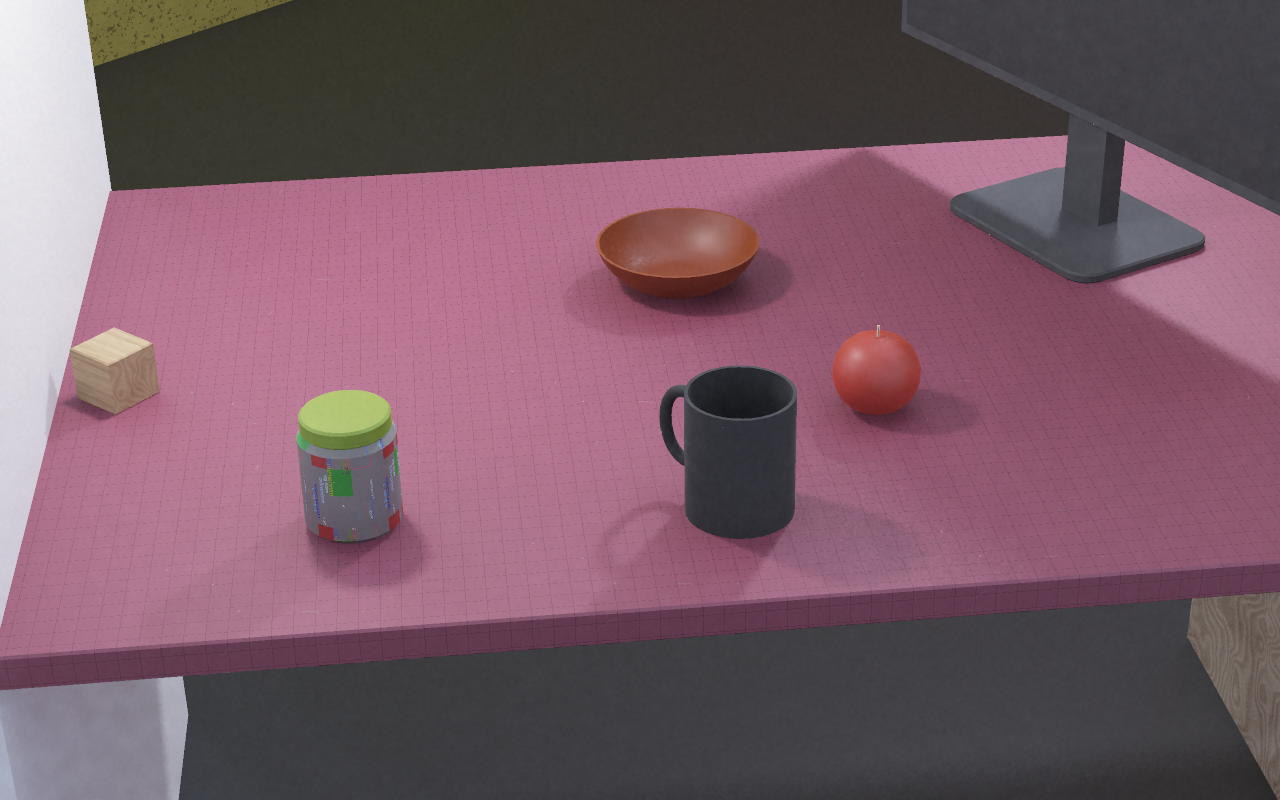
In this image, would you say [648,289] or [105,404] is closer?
[105,404]

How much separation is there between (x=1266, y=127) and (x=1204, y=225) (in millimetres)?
282

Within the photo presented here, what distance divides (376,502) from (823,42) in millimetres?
3130

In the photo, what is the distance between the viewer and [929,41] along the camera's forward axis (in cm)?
232.6

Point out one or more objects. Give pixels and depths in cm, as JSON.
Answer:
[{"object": "bowl", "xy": [677, 250], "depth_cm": 214.8}, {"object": "mug", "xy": [736, 453], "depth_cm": 167.8}]

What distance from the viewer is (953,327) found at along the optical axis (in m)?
2.018

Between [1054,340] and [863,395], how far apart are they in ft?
0.798

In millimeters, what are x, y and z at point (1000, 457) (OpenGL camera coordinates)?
(297, -47, -1816)

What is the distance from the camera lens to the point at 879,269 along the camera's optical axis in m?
2.126

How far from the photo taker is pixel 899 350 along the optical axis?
1848mm

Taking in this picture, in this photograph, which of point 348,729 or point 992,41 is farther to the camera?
point 348,729

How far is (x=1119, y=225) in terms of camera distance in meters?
2.180

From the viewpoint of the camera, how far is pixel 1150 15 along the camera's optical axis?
6.621 feet

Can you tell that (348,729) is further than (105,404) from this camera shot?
Yes

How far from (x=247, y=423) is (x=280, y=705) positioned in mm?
880

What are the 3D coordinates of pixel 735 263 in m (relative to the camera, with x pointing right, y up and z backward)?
(0.091, 0.131, -2.110)

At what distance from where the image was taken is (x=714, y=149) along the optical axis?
4.168 meters

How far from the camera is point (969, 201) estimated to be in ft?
7.336
